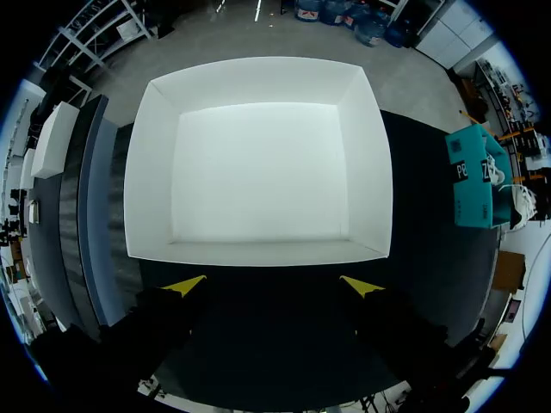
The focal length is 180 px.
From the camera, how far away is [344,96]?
0.978ft

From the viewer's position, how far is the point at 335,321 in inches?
13.64

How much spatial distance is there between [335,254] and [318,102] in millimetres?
316

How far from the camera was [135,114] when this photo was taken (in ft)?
1.08

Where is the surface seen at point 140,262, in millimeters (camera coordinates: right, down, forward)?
(-327, 128, 347)

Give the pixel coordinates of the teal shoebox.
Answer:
(469, 184)

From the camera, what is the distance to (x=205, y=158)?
34.6 cm

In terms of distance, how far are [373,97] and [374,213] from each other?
7.17 inches

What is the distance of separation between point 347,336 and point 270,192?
39.7 cm

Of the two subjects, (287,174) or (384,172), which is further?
(287,174)

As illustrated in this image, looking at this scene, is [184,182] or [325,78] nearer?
[325,78]

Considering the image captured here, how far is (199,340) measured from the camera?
13.62 inches

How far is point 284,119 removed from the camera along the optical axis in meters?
0.35

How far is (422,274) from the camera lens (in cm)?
35.1

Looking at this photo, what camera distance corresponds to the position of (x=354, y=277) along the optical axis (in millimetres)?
346

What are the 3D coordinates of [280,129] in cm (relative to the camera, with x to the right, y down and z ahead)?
(1.3, -16.7, 34.6)

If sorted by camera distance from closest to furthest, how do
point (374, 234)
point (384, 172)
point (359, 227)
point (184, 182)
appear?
point (384, 172), point (374, 234), point (359, 227), point (184, 182)

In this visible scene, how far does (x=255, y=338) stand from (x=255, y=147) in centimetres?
42.3
